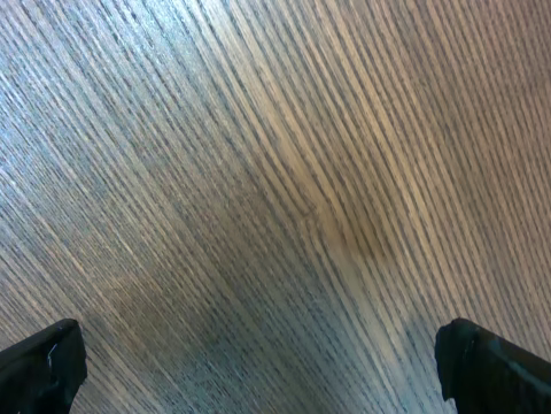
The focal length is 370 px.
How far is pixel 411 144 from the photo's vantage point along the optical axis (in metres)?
0.113

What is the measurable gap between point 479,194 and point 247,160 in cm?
7.5

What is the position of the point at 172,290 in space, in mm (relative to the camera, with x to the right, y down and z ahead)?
(-31, 25, 111)

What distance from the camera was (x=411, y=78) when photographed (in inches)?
4.30

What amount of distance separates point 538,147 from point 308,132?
7.5 cm

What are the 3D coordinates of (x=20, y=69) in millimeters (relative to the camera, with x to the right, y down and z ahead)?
(-66, -35, 94)

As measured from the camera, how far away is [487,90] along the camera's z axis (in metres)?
0.113

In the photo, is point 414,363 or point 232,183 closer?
point 232,183

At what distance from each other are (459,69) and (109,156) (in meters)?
0.104

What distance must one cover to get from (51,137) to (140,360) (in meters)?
0.070

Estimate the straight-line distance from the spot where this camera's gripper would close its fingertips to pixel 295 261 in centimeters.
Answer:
2.8

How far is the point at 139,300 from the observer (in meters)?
0.110

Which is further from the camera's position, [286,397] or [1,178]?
[286,397]

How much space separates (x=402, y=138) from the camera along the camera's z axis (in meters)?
0.112

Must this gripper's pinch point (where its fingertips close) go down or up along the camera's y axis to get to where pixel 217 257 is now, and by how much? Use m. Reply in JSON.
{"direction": "up", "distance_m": 0.019}

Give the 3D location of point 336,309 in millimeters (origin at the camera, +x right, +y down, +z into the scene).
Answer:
(20, 33, 120)

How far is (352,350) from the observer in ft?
0.405

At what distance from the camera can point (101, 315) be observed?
0.359ft

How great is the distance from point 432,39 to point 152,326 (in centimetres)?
11.8

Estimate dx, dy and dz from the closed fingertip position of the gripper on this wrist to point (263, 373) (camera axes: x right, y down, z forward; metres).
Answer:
(-0.001, 0.020, 0.025)

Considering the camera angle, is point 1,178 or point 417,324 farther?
point 417,324

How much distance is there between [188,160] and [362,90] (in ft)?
0.175

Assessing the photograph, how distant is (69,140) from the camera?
9.9 centimetres

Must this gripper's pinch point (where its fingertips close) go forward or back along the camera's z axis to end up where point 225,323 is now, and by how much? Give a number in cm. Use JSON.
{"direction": "forward", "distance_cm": 2.0}

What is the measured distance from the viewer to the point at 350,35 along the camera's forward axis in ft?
0.342
